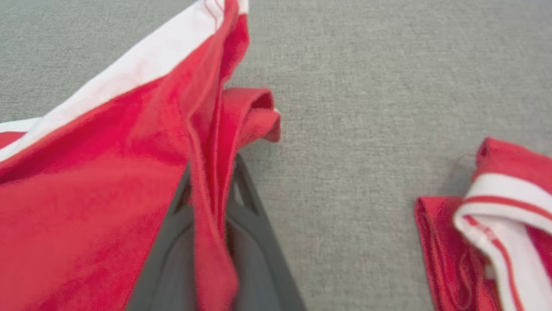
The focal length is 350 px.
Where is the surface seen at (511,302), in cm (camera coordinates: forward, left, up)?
(12.6, -7.7, -4.8)

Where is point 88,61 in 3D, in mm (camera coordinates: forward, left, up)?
(203, 120, 61)

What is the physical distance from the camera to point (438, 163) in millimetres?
174

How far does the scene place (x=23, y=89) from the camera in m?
0.190

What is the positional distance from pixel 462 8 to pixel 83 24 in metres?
0.256

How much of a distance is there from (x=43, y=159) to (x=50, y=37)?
0.121m

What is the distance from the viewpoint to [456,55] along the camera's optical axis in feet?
0.686

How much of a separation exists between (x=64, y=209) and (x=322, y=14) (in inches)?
7.54

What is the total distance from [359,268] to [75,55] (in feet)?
0.681

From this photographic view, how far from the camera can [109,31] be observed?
0.220 m

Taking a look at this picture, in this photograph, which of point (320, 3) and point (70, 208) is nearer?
point (70, 208)

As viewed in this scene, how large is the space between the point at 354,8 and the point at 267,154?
4.96 inches

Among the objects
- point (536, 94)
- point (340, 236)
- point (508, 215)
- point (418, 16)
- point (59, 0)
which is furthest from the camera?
point (59, 0)

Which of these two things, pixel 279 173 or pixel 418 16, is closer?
pixel 279 173

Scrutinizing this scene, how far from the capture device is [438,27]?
221 mm

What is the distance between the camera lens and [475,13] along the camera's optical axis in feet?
0.751

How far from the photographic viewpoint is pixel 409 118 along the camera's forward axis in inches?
7.30

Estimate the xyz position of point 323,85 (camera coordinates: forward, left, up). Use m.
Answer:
(0.195, -0.025, 0.039)

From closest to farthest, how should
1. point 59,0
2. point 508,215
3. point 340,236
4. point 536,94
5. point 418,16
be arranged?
point 508,215
point 340,236
point 536,94
point 418,16
point 59,0

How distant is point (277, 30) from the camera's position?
21.9cm

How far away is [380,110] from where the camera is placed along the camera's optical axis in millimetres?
187

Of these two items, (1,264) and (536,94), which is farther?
(536,94)

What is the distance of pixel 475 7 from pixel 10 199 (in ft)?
0.945
